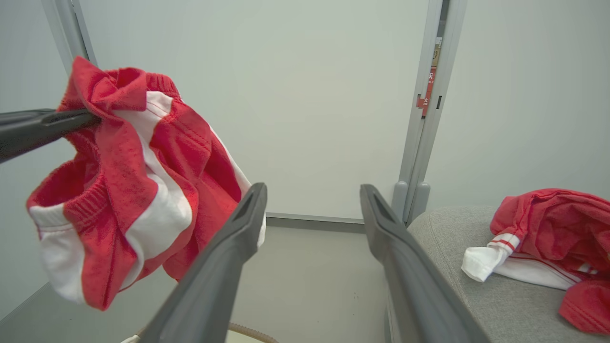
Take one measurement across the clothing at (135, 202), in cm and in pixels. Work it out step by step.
Real span ≈ 16.3 cm
Edge pixels: (100, 309), (174, 85)
Span in the image = √((174 − 100)² + (309 − 85)²) = 236 px
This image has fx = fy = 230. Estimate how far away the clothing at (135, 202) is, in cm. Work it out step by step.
Depth = focal length × real span ÷ span in the image = 230 × 16.3 ÷ 236 = 15.9 cm
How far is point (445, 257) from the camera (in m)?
0.340
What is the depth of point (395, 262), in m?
0.071
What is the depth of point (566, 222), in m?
0.234
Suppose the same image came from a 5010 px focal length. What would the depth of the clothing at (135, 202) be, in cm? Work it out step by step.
Depth = focal length × real span ÷ span in the image = 5010 × 16.3 ÷ 236 = 346.0 cm
